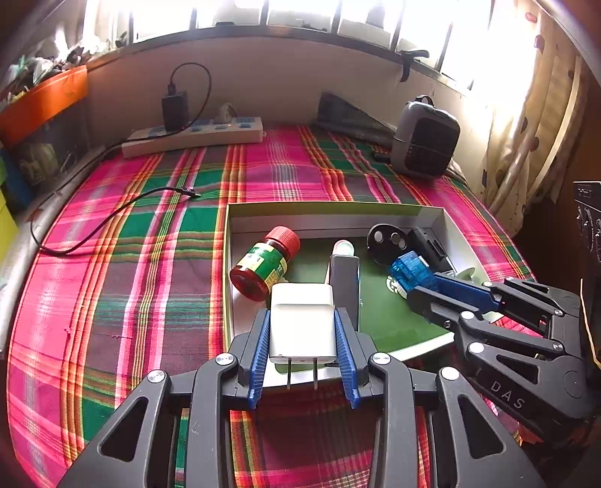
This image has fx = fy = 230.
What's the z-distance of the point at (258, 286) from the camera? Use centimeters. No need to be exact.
15 cm.
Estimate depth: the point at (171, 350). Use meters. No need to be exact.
0.14 m.
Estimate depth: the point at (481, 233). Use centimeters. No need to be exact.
29 cm.
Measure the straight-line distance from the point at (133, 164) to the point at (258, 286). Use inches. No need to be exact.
13 in.
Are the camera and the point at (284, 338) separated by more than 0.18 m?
No.
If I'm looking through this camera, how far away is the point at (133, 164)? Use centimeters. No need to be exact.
28 cm.
